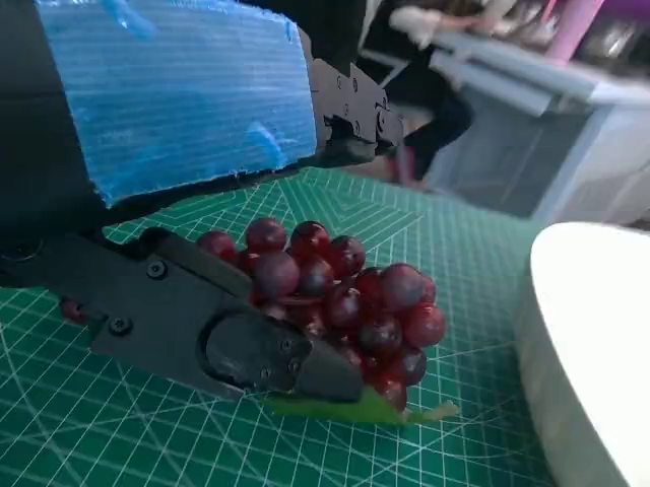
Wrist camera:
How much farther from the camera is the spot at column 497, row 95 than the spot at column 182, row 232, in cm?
153.2 centimetres
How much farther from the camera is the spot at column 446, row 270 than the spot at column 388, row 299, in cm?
11.4 centimetres
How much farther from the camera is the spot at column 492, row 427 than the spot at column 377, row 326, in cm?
2.7 centimetres
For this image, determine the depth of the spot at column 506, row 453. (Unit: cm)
16.3 centimetres
